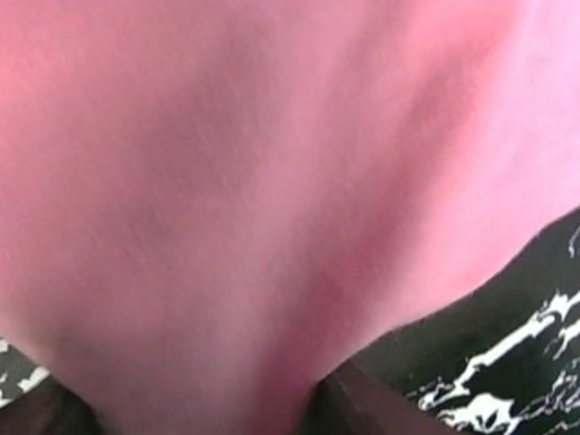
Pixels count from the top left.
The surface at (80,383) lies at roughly 4.2 inches from the camera.
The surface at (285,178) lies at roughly 4.3 inches from the camera.
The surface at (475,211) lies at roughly 5.1 inches from the camera.
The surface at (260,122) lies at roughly 4.0 inches from the camera.
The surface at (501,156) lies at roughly 4.9 inches from the camera.
